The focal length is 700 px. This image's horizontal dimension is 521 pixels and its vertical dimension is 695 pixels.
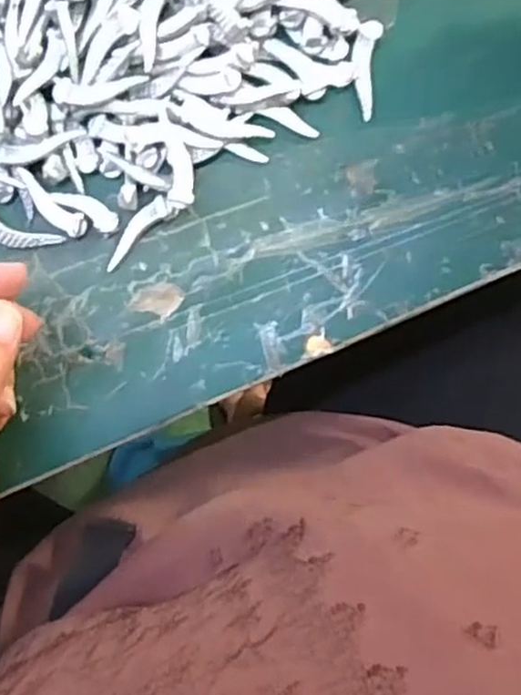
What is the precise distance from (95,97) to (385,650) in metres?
0.23

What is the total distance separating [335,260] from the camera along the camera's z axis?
296 mm

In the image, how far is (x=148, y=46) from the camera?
273 millimetres

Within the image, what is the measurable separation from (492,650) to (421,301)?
0.493 ft

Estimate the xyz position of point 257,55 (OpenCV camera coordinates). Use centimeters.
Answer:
(-0.3, -12.4, 29.2)

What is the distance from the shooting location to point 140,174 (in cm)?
28.9

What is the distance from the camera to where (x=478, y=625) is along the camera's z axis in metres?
0.18

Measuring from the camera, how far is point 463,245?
0.30 metres

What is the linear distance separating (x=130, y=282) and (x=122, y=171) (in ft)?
0.16

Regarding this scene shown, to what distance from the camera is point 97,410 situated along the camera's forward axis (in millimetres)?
290

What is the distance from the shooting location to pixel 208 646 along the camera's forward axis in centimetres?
19.9

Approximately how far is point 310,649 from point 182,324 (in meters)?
0.14

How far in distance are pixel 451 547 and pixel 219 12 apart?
213 mm

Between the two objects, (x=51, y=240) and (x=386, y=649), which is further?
(x=51, y=240)

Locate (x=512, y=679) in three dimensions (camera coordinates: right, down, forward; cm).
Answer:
(5.5, 7.5, 17.2)

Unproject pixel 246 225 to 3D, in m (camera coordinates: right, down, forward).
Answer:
(-0.008, -0.053, 0.295)

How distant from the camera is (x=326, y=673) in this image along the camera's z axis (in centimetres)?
18.2

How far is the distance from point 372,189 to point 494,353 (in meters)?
0.20

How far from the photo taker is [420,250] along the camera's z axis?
0.30 m
